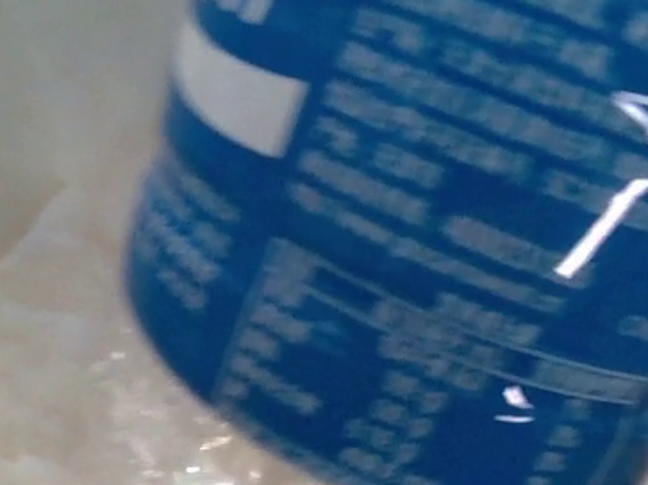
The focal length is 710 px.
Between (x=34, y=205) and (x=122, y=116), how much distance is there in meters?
0.024

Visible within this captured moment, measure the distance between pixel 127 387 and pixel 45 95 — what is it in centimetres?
5.5

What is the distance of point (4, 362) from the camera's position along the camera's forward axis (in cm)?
13.7

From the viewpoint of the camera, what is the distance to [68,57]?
0.118 metres

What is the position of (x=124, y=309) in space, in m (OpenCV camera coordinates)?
(-0.037, 0.012, 0.129)

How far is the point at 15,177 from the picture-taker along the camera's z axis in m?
0.125

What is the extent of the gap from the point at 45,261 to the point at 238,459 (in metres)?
0.052

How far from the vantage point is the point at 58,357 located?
0.441ft

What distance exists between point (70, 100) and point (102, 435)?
6.5 cm

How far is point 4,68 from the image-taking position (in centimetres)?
12.0

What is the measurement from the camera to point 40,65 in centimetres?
11.9

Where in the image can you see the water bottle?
(500, 236)

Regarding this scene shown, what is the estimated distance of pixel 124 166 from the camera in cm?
12.1

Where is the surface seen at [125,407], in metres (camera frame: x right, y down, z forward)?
(-0.039, 0.032, 0.135)

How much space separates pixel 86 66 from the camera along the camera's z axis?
117 mm
